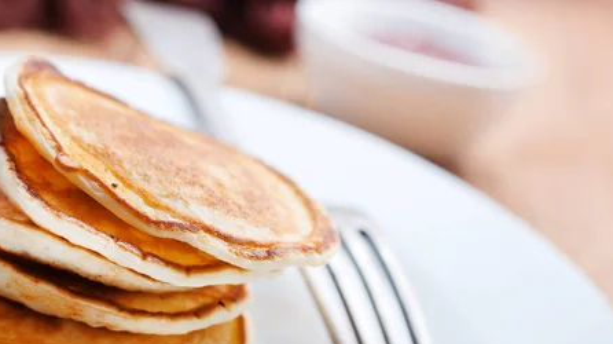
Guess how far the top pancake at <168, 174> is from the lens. About 31.1 cm
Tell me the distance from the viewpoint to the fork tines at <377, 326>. About 36.1 cm
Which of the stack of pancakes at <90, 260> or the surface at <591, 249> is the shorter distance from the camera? The stack of pancakes at <90, 260>
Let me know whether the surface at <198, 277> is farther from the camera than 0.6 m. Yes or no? No
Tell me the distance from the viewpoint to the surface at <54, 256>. About 29.7 cm
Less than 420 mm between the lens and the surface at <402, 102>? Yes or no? No
